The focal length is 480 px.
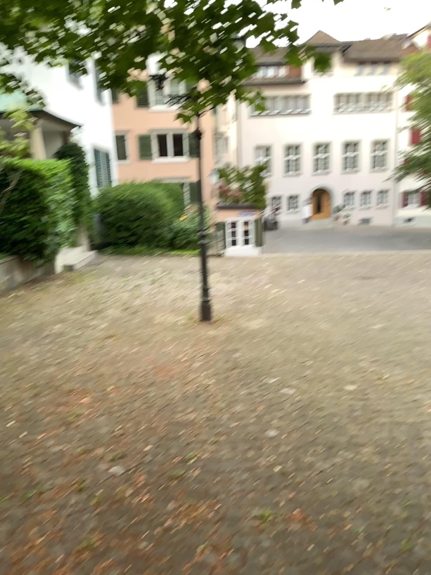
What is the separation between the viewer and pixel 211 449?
10.1ft

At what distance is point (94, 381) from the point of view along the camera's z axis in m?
4.36

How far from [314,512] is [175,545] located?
28.3 inches

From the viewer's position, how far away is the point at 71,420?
11.7 feet

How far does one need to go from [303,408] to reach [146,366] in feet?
5.78

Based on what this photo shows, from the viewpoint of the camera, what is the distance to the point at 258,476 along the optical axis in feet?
9.05

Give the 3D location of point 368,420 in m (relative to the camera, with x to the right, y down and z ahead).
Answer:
(1.10, 0.97, 3.46)

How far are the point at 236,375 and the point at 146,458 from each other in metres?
1.63

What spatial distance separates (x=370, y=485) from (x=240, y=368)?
7.03ft

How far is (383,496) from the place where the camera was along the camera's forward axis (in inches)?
99.3

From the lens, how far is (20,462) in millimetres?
2980

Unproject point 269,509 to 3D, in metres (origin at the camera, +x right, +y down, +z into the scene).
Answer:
(0.27, 1.14, 2.44)

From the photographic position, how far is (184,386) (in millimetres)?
4211

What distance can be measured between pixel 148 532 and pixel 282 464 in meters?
0.94

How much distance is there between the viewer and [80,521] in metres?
2.39

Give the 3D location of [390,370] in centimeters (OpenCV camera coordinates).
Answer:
(163, 79, 447)

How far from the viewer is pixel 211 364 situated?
189 inches
